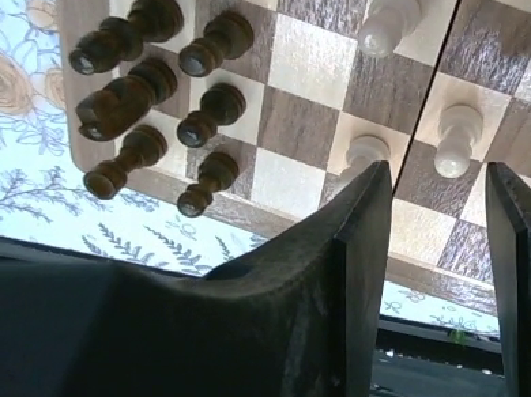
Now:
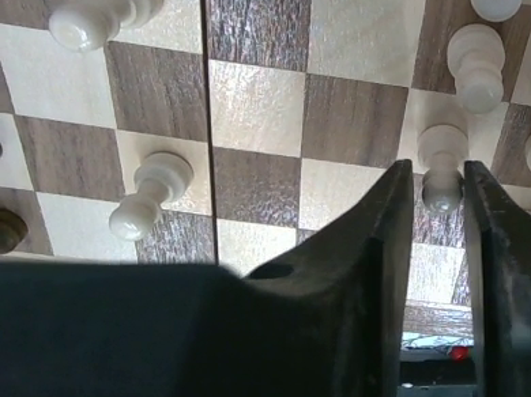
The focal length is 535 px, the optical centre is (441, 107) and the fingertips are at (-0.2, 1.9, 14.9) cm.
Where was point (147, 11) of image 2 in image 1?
[412, 29]
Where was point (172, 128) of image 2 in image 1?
[386, 119]
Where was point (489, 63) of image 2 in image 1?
out of view
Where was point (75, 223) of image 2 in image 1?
[277, 177]
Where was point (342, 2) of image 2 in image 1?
out of view
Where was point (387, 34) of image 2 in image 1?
out of view
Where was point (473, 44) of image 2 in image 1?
out of view
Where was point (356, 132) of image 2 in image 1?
out of view
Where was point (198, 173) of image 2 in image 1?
[393, 158]
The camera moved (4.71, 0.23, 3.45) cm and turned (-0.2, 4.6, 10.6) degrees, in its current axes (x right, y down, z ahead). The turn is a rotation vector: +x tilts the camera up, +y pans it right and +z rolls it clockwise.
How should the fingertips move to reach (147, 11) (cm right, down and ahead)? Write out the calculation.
Same point in image 1: (412, 29)
Lens distortion: small
With the camera's turn undone = (412, 29) rotated by (0.2, -4.6, -10.6) degrees = (355, 37)
Shift in x = 355 − 147 = 208 px
Pixels from centre = 355 − 441 = -86 px
Depth = (focal length × move right − pixels from centre × move ahead) ÷ shift = (535 × 4.71 − (-86) × 3.45) ÷ 208 = (2519.85 − (-296.7)) ÷ 208 = 2816.55 ÷ 208 = 13.5 cm
Right of the camera = (x − centre x) × depth ÷ focal length = (147 − 441) × 13.5 ÷ 535 = -7.4 cm
Down from the camera = (y − centre y) × depth ÷ focal length = (11 − 107) × 13.5 ÷ 535 = -2.4 cm
Offset = (right, down, depth) − fingertips = (-7.4, -2.4, 13.5) − (-0.2, 1.9, 14.9) = (-7.2, -4.3, -1.4) cm
Between the fingers? no
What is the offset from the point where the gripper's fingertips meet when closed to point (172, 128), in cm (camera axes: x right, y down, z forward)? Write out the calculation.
Same point in image 1: (386, 119)
Lens distortion: small
With the camera's turn undone = (386, 119) rotated by (0.2, -4.6, -10.6) degrees = (345, 131)
Shift in x = 345 − 172 = 173 px
Pixels from centre = 345 − 441 = -96 px
Depth = (focal length × move right − pixels from centre × move ahead) ÷ shift = (535 × 4.71 − (-96) × 3.45) ÷ 173 = (2519.85 − (-331.2)) ÷ 173 = 2851.05 ÷ 173 = 16.5 cm
Right of the camera = (x − centre x) × depth ÷ focal length = (172 − 441) × 16.5 ÷ 535 = -8.3 cm
Down from the camera = (y − centre y) × depth ÷ focal length = (128 − 107) × 16.5 ÷ 535 = 0.6 cm
Offset = (right, down, depth) − fingertips = (-8.3, 0.6, 16.5) − (-0.2, 1.9, 14.9) = (-8.1, -1.3, 1.6) cm
Between the fingers? no
